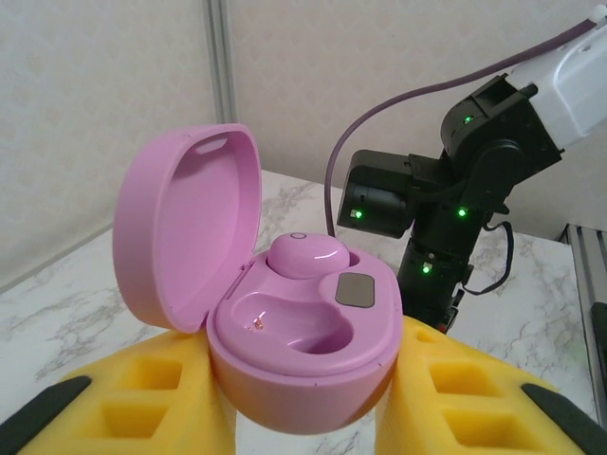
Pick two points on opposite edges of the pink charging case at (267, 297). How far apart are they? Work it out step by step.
Physical size ≈ 5.9 cm
Edges: (131, 164), (375, 402)
Apparent size = √((375 − 131)² + (402 − 164)²) = 341 px
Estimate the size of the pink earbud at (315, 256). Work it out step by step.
Physical size ≈ 2.1 cm
Edges: (267, 256), (349, 256)
Apparent size = 349 − 267 = 82 px
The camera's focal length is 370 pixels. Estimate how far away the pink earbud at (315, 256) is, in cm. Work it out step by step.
Distance = focal length × physical size / apparent size = 370 × 2.1 / 82 = 9.5 cm
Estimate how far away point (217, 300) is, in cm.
8.2
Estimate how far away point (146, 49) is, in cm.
64.0
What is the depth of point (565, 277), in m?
0.53
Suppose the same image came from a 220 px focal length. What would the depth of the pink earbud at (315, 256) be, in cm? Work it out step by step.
Distance = focal length × physical size / apparent size = 220 × 2.1 / 82 = 5.6 cm
